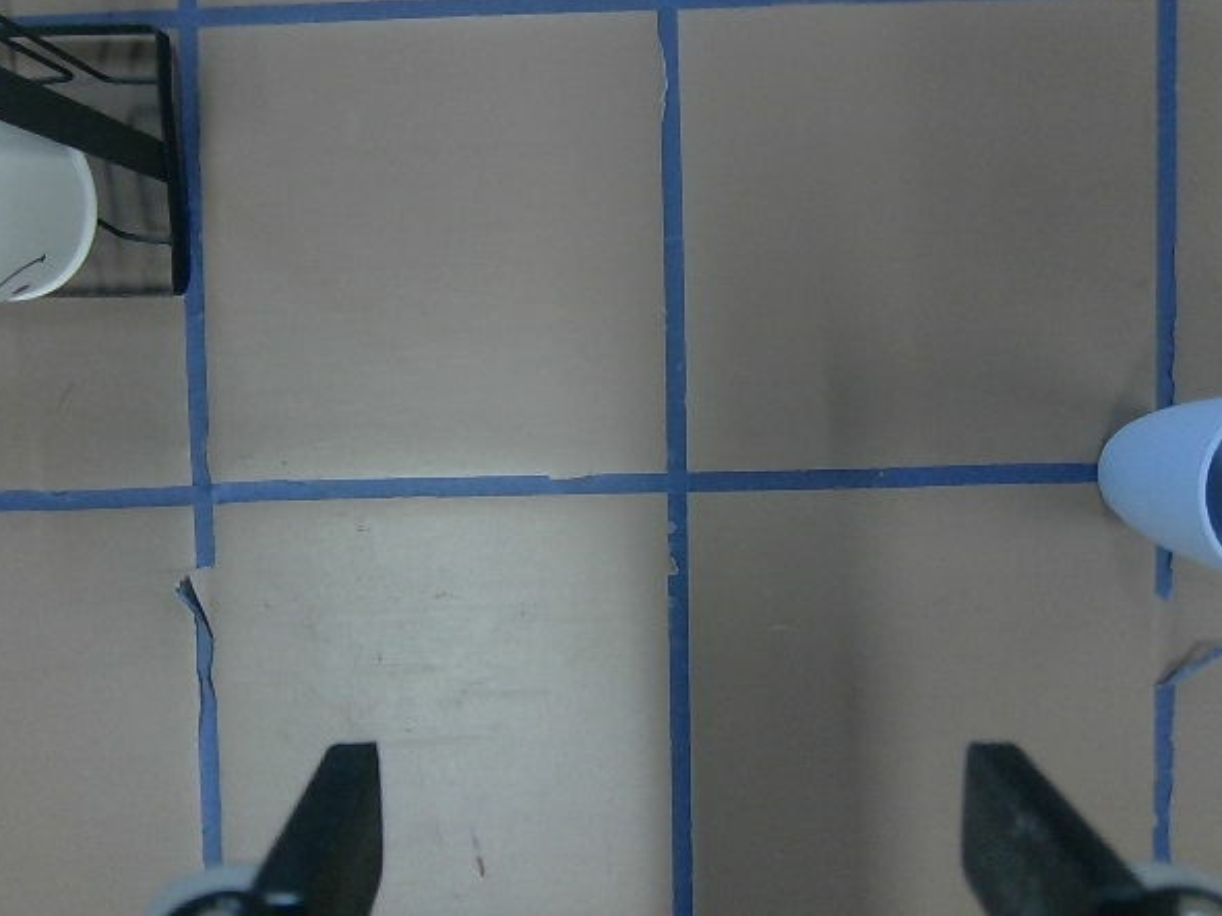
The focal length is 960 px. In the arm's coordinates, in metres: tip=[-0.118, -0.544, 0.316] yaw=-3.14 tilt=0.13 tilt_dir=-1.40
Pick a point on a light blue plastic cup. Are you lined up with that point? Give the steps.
Light blue plastic cup: pixel (1175, 466)
Where the gripper would land: (635, 547)
Error right in the picture ≈ 0.219 m
Error up in the picture ≈ 0.040 m
Picture right, in the arm's axes = (cos(yaw), sin(yaw)) = (cos(-3.14), sin(-3.14)) = (-1.000, -0.002)
Picture up, in the arm's axes = (-sin(yaw), cos(yaw)) = (0.002, -1.000)
Move = error right × picture right + error up × picture up = 0.219 × (-1.000, -0.002) + 0.040 × (0.002, -1.000) = (-0.219, -0.040) m
New position = tip + move = (-0.118, -0.544) + (-0.219, -0.040) = (-0.337, -0.584) m
Distance to move = √((-0.219)² + (-0.040)²) = 0.223 m
Lined up (within 0.02 m)? 0.223 ≥ 0.02, so no
